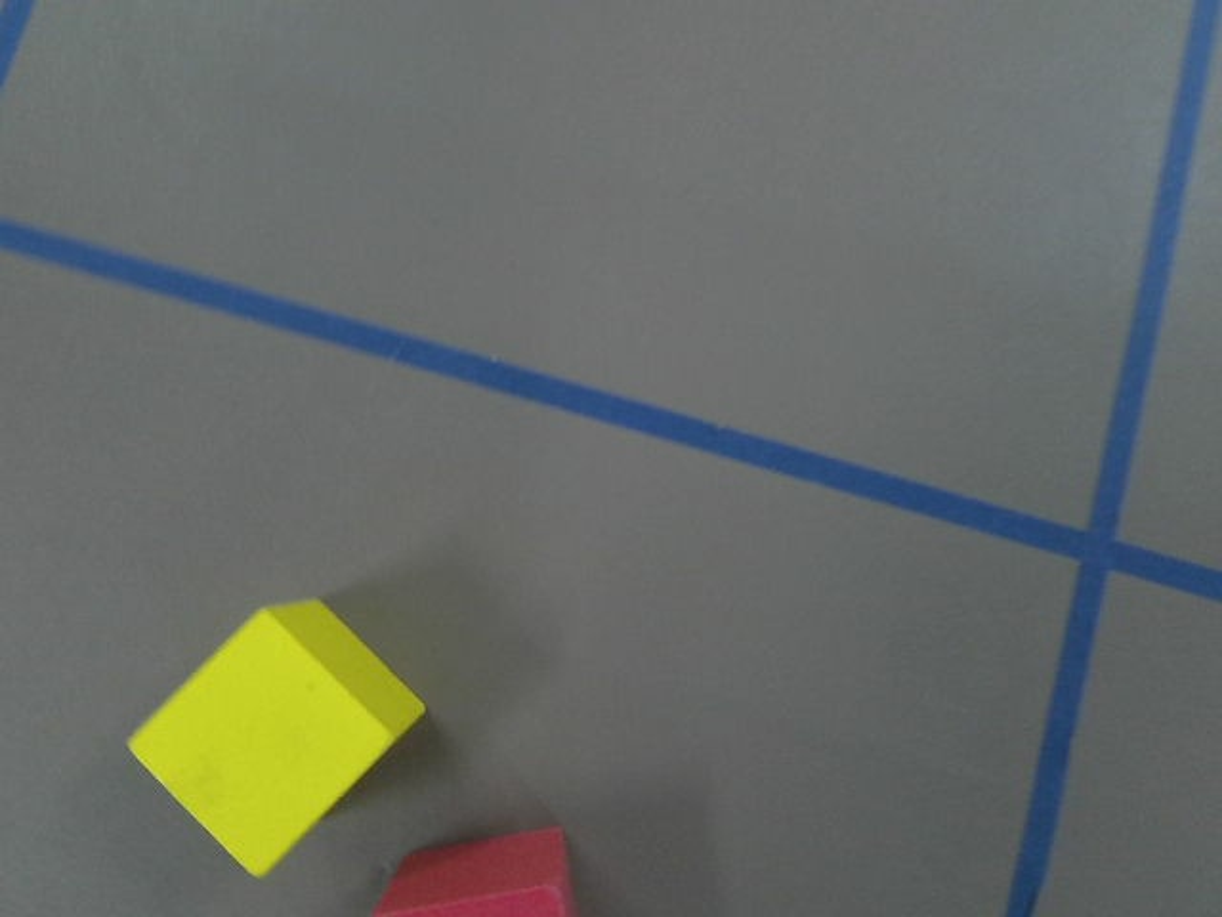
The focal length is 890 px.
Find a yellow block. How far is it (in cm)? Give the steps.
Pixel: (294, 707)
Edges: (191, 811), (360, 642)
Size in the image = sqrt((360 - 191)^2 + (811 - 642)^2) = 239 px
True size ≈ 6.4 cm
Distance from the camera = focal length * true size / size in the image = 890 * 6.4 / 239 = 23.8 cm
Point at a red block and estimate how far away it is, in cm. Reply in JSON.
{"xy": [516, 874], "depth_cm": 24.3}
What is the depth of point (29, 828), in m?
0.273
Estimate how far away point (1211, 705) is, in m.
0.291
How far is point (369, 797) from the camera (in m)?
0.277
